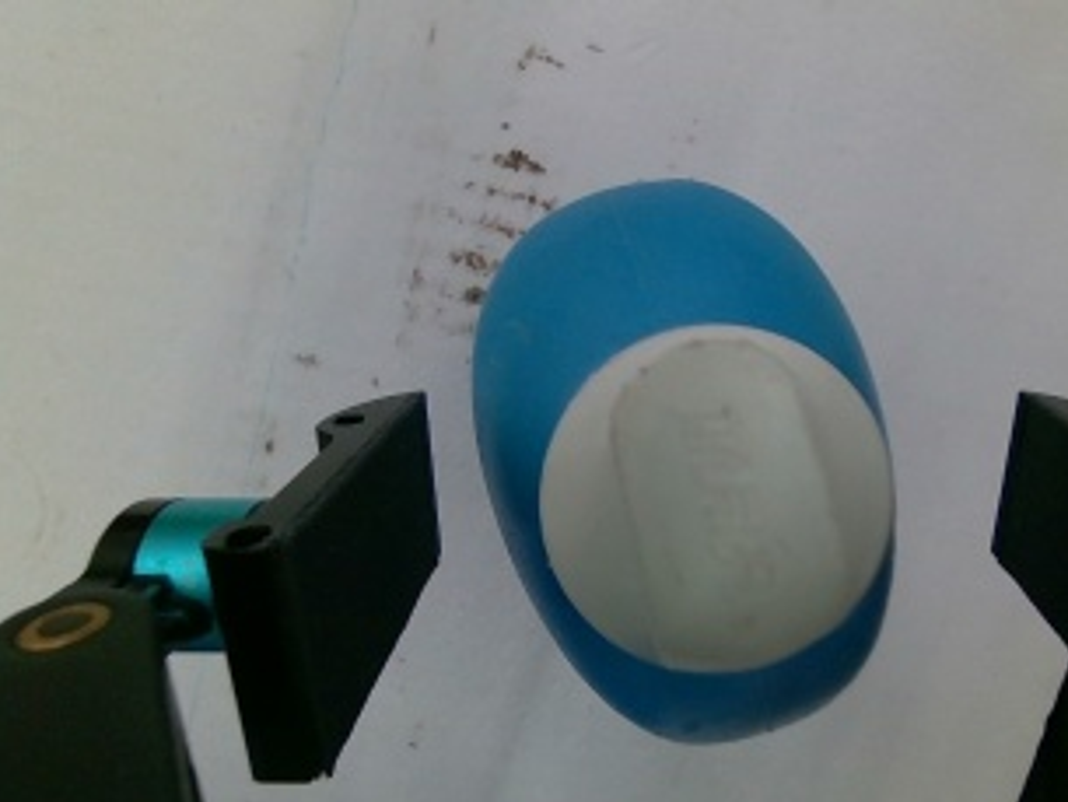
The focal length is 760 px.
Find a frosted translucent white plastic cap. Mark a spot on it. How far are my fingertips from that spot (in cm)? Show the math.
Where the fingertips would meet: pixel (716, 470), depth: about 11.4 cm
Frosted translucent white plastic cap: pixel (716, 495), depth: about 5.9 cm
Ahead = object depth - fingertip depth = 5.9 - 11.4 = -5.5 cm
Right of the fingertips: about -0.5 cm
Down from the fingertips: about -0.2 cm
Straight-line distance = sqrt(ahead^2 + right^2 + down^2) = sqrt((-5.5)^2 + (-0.5)^2 + (-0.2)^2) = 5.5 cm
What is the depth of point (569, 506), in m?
0.066
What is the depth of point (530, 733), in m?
0.271
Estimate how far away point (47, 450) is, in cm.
24.9
